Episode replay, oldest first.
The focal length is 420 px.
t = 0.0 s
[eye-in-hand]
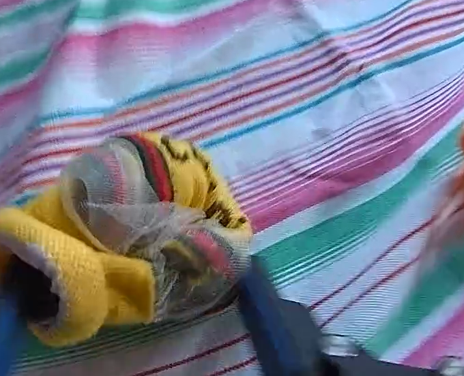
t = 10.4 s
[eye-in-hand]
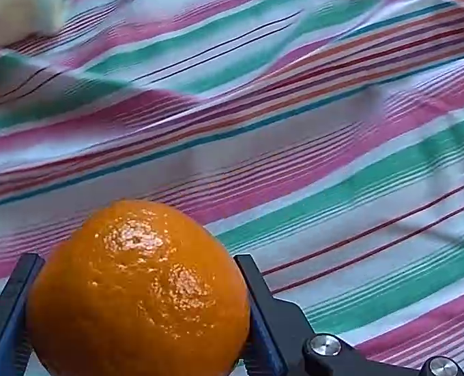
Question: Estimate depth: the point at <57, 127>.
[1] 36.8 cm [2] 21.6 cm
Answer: 2

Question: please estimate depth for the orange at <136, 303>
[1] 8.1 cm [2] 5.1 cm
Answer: 1

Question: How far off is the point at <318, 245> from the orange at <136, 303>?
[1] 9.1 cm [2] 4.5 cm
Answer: 1

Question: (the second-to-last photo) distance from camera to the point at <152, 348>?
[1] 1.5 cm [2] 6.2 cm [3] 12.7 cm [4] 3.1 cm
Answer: 3

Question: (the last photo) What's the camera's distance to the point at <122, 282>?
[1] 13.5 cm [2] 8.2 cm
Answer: 2

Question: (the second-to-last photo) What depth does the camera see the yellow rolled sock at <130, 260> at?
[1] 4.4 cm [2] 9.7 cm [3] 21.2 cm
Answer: 2

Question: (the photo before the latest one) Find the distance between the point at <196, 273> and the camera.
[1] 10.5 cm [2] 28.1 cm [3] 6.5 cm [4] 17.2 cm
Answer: 1

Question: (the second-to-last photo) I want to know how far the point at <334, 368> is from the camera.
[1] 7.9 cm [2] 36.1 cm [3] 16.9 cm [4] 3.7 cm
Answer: 1

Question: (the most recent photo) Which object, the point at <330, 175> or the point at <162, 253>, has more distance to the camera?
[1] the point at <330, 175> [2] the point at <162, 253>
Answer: 1

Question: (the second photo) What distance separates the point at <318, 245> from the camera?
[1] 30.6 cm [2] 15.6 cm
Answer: 2

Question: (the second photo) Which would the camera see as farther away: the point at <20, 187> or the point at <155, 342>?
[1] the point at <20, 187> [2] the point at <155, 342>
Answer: 1

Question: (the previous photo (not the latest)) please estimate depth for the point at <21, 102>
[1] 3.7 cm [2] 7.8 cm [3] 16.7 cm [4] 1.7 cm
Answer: 3

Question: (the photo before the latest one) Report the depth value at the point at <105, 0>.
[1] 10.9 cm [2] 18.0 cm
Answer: 2

